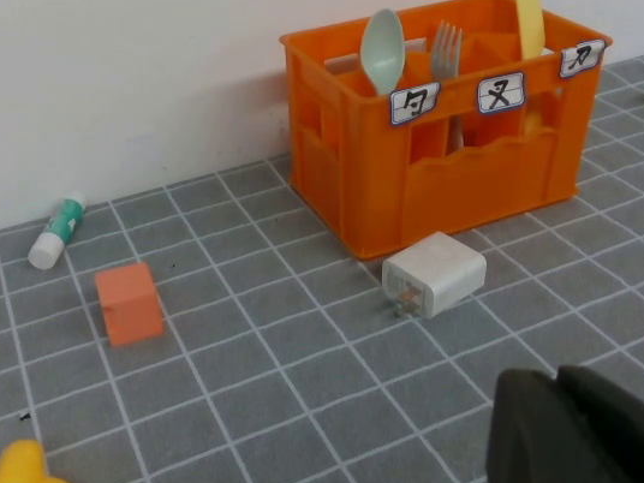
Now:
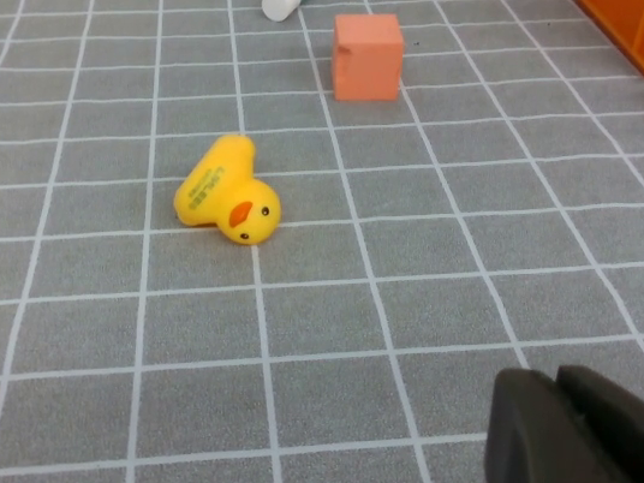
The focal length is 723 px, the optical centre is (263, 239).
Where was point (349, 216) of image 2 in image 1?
[140, 475]
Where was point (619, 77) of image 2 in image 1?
[336, 263]
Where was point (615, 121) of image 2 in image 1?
[338, 310]
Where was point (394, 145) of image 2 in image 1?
[169, 383]
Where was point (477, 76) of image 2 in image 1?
[227, 289]
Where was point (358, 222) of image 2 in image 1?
[149, 479]
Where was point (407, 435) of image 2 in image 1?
out of view
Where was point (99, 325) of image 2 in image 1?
out of view
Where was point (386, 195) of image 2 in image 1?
[169, 440]
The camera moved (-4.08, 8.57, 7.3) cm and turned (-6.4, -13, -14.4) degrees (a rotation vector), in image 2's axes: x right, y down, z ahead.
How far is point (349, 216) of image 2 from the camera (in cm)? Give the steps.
Same point in image 1: (140, 475)
Lens distortion: small
Corrected for the turn = (140, 475) rotated by (6.4, 13, 14.4) degrees = (263, 369)
Shift in y = 369 - 216 = 153 px
Pixels from centre = 369 - 239 = 130 px
Depth = (focal length * move down - pixels from centre * move ahead) / shift = (723 * 8.57 - 130 * 7.3) / 153 = (6196.11 - 949) / 153 = 5247.11 / 153 = 34.3 cm
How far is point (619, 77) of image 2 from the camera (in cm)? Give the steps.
Same point in image 1: (336, 263)
Lens distortion: small
Corrected for the turn = (336, 263) rotated by (6.4, 13, 14.4) degrees = (509, 221)
Shift in y = 221 - 77 = 144 px
Pixels from centre = 221 - 239 = -18 px
Depth = (focal length * move down - pixels from centre * move ahead) / shift = (723 * 8.57 - (-18) * 7.3) / 144 = (6196.11 - (-131.4)) / 144 = 6327.51 / 144 = 43.9 cm
